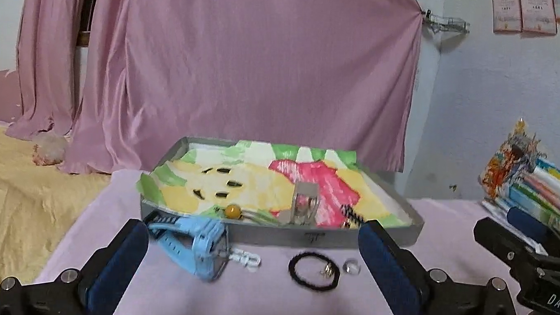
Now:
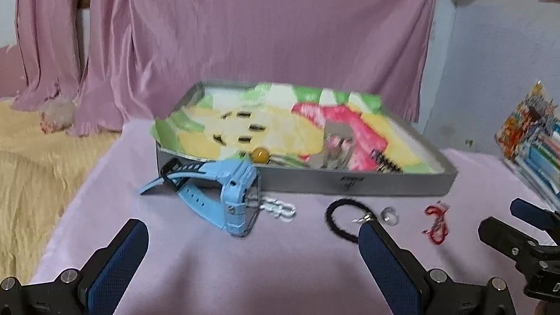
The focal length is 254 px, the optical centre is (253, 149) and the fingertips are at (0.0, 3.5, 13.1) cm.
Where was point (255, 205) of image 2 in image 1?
[224, 255]
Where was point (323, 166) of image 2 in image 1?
[290, 222]
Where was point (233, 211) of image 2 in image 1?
[202, 261]
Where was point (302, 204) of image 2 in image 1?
[267, 255]
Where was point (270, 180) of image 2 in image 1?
[237, 235]
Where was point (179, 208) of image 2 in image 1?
[158, 254]
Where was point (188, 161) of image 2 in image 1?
[167, 214]
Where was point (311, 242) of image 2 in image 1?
[275, 288]
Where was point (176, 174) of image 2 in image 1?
[156, 225]
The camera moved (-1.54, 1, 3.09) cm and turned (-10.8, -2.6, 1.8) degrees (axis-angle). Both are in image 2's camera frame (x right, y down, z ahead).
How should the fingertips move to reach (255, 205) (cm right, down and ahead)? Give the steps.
In image 1: (224, 255)
Lens distortion: too large to triangulate
Depth ≈ 19.6 cm
Right of the camera = (x − centre x) × depth / focal length = (255 − 253) × 19.6 / 254 = 0.2 cm
Down from the camera = (y − centre y) × depth / focal length = (205 − 149) × 19.6 / 254 = 4.3 cm
Offset = (right, down, depth) − fingertips = (0.2, 4.3, 19.6) − (0.0, 3.5, 13.1) = (0.2, 0.8, 6.5) cm
Is that point where the fingertips would close? no
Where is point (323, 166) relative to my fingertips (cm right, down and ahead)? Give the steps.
In image 1: (290, 222)
Lens distortion: small
Corrected for the turn = (290, 222) rotated by (10.8, 2.6, -1.8) degrees = (302, 171)
Parallax in x = 302 − 323 = -21 px
Pixels from centre = 302 − 253 = 49 px
Depth = (focal length × move right − pixels from centre × move ahead) / parallax = (254 × (-1.54) − 49 × 3.09) / (-21) = (-391.16 − 151.41) / (-21) = -542.57 / (-21) = 25.8 cm
Right of the camera ≈ 7.3 cm
Down from the camera ≈ 1.7 cm
Offset = (right, down, depth) − fingertips = (7.3, 1.7, 25.8) − (0.0, 3.5, 13.1) = (7.3, -1.8, 12.7) cm
Is that point where the fingertips would close? no
